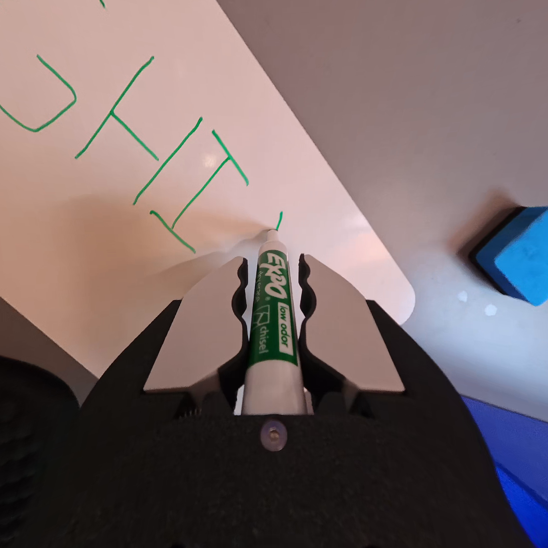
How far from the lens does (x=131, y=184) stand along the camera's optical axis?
0.486ft

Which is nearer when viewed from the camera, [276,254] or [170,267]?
[276,254]

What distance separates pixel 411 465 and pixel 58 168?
0.217 metres

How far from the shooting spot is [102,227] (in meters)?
0.154

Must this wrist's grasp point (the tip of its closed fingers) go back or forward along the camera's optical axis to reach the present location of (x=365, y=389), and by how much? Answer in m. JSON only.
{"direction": "back", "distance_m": 0.082}

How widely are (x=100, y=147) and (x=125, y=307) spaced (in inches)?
4.16

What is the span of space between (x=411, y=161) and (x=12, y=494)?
0.381 meters

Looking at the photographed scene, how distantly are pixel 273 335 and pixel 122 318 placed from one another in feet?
0.477

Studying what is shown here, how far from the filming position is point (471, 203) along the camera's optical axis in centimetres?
15.9

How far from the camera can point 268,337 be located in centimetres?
7.5

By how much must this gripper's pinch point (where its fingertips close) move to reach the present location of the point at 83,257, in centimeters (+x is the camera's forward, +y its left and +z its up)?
(1.3, 13.0, 0.3)

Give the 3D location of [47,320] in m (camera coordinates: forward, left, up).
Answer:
(0.167, 0.164, -0.034)

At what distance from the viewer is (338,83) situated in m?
0.140

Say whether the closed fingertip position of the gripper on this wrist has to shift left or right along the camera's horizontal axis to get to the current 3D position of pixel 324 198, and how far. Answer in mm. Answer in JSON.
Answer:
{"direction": "right", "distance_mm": 34}

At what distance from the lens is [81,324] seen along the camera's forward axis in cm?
16.8

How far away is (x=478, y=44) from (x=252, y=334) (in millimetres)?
213

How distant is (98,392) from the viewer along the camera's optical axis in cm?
6.1

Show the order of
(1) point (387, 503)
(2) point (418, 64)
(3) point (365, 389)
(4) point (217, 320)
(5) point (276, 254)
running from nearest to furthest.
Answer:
(1) point (387, 503) < (3) point (365, 389) < (4) point (217, 320) < (5) point (276, 254) < (2) point (418, 64)

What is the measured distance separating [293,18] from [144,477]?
0.208 metres

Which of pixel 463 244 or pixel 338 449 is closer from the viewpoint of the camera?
pixel 338 449

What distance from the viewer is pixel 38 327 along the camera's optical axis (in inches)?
6.59

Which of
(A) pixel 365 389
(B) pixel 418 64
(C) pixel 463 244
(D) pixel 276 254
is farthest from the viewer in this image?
(C) pixel 463 244

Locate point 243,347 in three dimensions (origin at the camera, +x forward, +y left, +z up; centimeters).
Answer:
(7.4, 1.0, -2.4)

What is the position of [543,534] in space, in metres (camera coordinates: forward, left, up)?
(0.236, -0.276, -0.267)

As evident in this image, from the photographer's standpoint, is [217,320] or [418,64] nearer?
[217,320]

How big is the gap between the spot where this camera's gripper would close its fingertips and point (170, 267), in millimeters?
74

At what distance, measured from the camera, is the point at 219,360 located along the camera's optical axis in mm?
69
